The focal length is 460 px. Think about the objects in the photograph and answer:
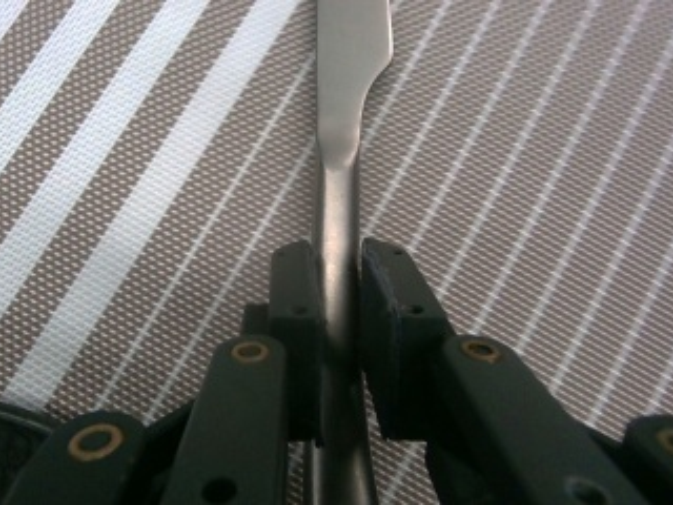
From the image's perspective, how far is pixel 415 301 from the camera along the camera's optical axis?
0.080 m

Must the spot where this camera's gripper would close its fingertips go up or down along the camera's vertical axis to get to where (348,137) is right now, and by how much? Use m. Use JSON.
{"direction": "up", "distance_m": 0.032}

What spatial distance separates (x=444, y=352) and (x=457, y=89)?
9.2 centimetres

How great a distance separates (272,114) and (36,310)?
0.084 m

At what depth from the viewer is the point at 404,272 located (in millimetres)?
90

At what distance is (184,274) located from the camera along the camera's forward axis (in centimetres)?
12.1

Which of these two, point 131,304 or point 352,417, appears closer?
point 352,417

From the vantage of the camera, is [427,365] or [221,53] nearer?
[427,365]

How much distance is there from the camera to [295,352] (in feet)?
0.252

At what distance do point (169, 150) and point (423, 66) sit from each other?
78mm

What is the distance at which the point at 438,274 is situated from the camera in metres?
0.130

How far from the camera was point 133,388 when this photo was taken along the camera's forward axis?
115 millimetres

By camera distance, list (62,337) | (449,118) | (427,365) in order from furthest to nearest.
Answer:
1. (449,118)
2. (62,337)
3. (427,365)

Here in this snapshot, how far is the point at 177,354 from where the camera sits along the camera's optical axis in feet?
0.387

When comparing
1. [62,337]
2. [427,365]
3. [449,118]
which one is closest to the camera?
[427,365]

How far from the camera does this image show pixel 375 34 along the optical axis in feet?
0.363

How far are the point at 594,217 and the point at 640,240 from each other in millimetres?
15

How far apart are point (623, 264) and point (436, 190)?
0.190 feet

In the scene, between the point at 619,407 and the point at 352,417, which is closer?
the point at 352,417

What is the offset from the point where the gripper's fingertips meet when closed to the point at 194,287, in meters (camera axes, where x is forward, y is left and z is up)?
(0.008, 0.037, -0.003)

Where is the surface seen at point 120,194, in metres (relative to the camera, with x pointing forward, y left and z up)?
(0.121, 0.060, 0.016)

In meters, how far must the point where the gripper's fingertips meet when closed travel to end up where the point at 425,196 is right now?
0.040

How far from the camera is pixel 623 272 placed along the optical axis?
0.138m

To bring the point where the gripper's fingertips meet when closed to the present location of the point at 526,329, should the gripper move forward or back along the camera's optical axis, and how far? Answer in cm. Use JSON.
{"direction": "forward", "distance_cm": 1.9}

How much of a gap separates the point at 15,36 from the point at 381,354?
0.441 feet

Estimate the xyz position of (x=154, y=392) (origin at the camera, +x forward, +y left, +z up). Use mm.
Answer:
(116, 48, -37)

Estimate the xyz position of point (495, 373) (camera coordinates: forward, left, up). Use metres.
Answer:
(0.069, -0.023, -0.018)
